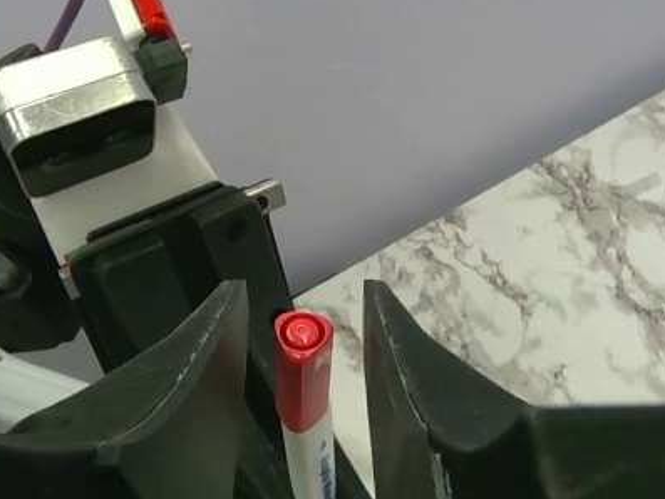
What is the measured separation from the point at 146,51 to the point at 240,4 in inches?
17.59

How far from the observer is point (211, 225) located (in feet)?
0.66

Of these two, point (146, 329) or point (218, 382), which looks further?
point (146, 329)

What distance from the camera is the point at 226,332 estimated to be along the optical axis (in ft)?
0.37

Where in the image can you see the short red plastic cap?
(302,374)

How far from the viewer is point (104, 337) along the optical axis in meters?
0.20

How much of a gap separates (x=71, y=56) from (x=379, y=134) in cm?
55.6

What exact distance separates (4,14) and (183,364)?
1.834 ft

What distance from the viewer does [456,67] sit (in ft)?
2.27

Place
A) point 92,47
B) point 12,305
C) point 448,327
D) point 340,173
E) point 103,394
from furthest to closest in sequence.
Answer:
point 340,173 → point 448,327 → point 12,305 → point 92,47 → point 103,394

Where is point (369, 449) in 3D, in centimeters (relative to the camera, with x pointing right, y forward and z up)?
(3.3, 59.0, -17.6)

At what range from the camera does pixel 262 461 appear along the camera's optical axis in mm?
210

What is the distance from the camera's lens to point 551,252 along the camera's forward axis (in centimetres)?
65.3

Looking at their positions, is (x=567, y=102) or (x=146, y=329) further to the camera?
(x=567, y=102)

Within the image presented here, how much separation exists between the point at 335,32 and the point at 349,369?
13.09 inches

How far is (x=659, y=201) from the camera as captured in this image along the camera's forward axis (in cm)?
64.0

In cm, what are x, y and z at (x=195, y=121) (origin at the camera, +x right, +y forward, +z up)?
(-13.7, 65.2, 12.8)

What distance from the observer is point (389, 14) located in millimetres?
637
